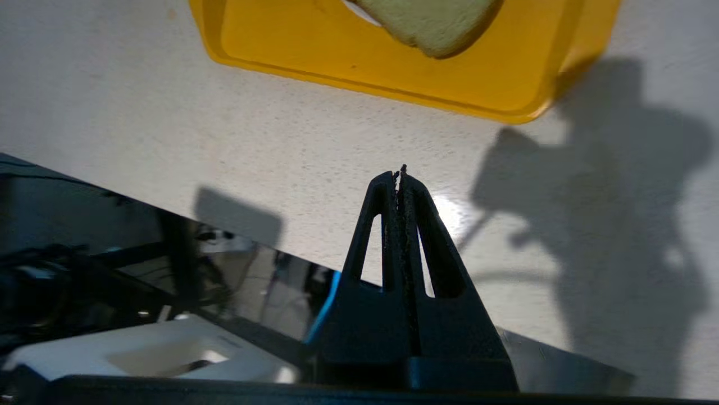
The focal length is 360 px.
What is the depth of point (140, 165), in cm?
49.0
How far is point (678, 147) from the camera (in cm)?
28.8
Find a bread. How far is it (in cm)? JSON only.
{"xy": [435, 26], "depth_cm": 30.6}
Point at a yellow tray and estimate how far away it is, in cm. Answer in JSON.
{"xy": [303, 40], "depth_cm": 38.8}
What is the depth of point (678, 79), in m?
0.283
